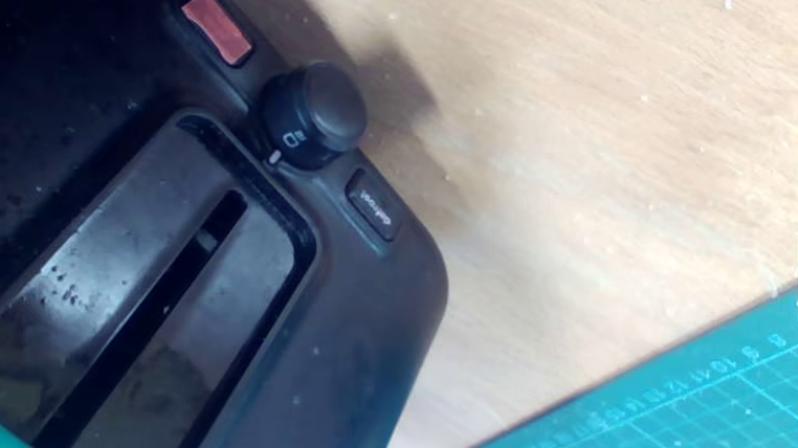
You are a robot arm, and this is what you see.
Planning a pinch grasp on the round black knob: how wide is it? 3.8 centimeters
